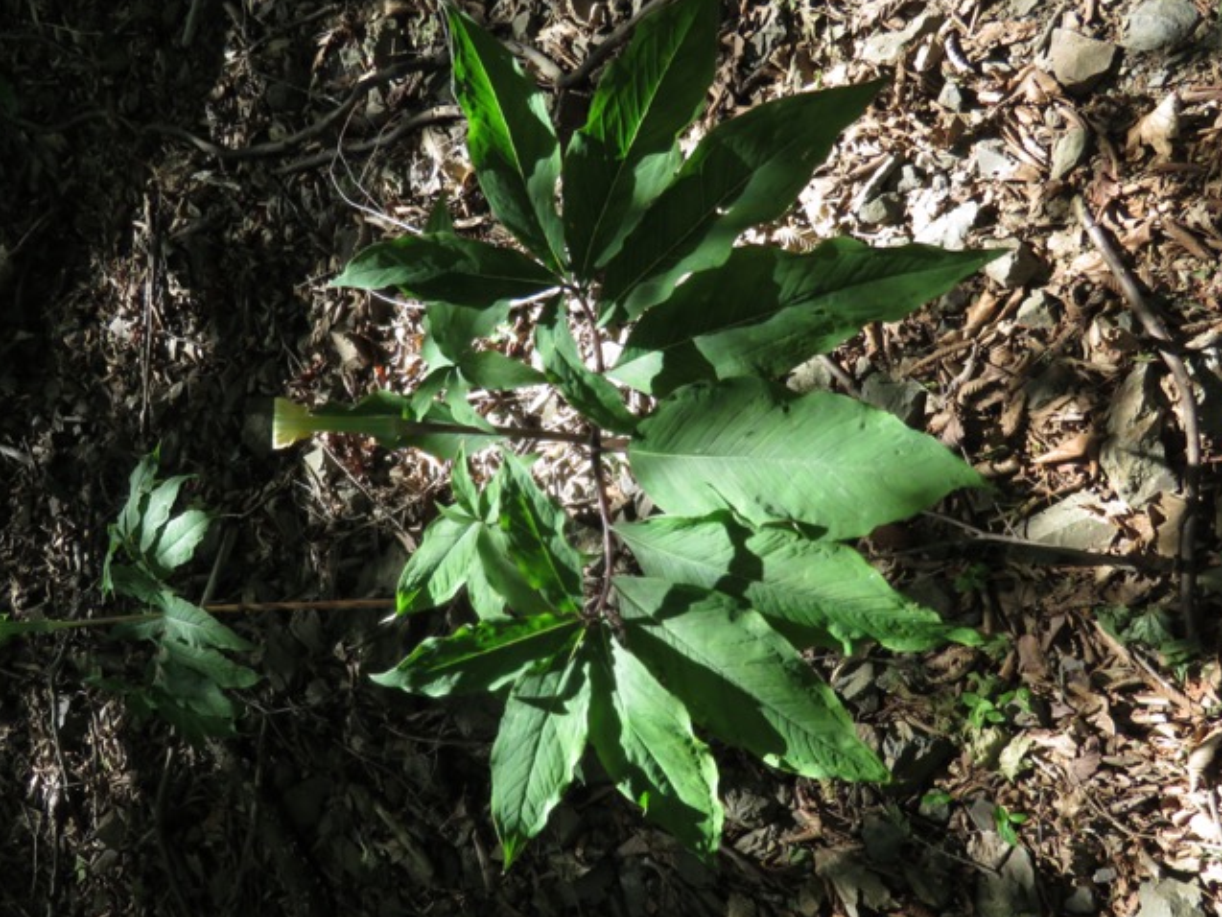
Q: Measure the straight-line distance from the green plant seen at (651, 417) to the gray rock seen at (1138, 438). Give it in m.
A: 0.340
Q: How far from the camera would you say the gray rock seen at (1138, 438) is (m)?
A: 0.731
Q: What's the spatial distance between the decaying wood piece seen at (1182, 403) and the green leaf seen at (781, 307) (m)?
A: 0.311
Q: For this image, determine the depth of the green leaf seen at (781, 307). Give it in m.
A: 0.541
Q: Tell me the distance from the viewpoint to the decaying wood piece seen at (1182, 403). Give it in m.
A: 0.721
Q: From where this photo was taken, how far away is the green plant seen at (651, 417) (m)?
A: 0.548
